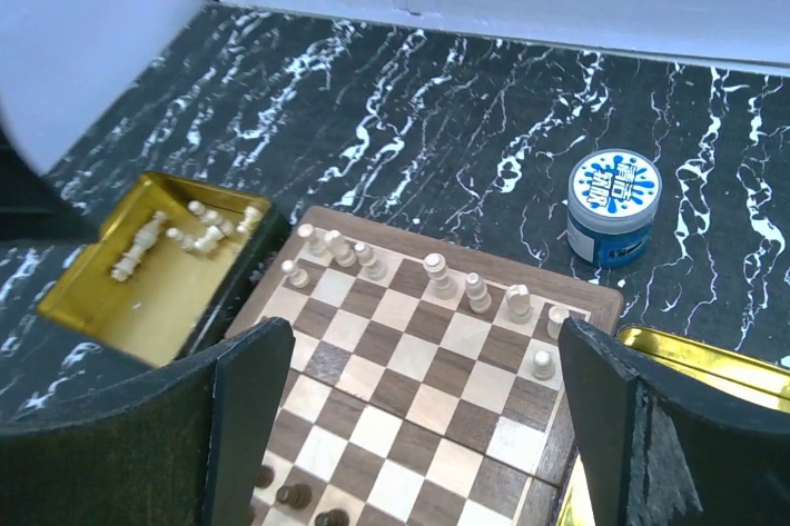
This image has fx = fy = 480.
Prompt: What's the distance from the claw tips to the wooden chessboard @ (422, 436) in inches?
Response: roughly 8.0 in

Prompt: Distance of the shiny gold tray @ (770, 386) from the gripper fingertips in inches?
Response: roughly 10.7 in

Prompt: Is the cream turned pawn @ (341, 250) on the left or right of the gripper as seen in the photo?
Response: left

